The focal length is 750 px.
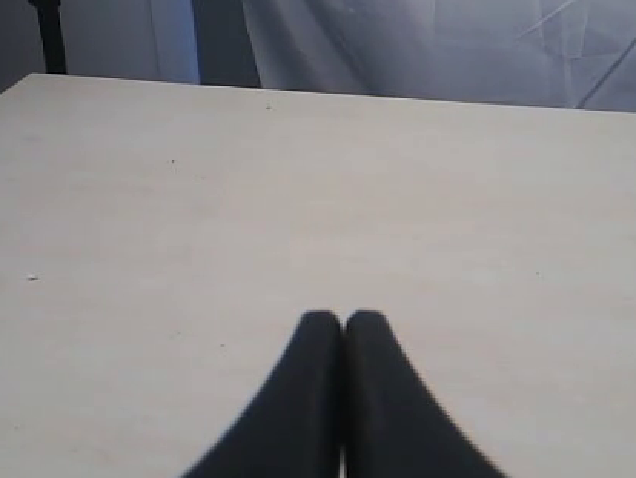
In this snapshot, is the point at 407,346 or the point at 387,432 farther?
the point at 407,346

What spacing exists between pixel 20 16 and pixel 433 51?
484 mm

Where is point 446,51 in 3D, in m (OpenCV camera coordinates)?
(0.129, -0.187, 0.740)

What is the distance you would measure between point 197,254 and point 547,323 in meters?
0.199

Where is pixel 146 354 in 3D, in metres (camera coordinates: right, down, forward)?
(-0.083, 0.055, 0.379)

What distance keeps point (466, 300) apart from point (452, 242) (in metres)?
0.056

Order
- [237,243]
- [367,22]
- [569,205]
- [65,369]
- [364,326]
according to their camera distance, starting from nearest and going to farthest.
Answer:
[364,326], [65,369], [237,243], [569,205], [367,22]

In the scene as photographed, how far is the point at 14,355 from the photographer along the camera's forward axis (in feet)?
1.244

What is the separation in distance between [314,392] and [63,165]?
0.484 m

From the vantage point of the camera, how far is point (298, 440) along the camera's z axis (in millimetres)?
82

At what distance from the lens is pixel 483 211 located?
48.7 cm

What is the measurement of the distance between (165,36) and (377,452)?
90.7 centimetres

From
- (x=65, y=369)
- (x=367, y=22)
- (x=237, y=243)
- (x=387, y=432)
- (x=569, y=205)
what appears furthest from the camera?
(x=367, y=22)

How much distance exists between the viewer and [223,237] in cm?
46.0

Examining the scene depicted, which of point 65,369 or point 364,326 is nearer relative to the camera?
point 364,326

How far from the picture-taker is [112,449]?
13.09 inches

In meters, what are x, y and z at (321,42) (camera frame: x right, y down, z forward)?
(0.004, -0.216, 0.817)

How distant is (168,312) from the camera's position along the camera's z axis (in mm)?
403

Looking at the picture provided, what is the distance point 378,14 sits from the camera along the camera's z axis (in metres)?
0.749

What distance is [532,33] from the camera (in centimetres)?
71.2

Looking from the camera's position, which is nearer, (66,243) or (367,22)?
(66,243)

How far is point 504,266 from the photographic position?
439 millimetres

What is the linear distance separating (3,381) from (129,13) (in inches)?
25.18
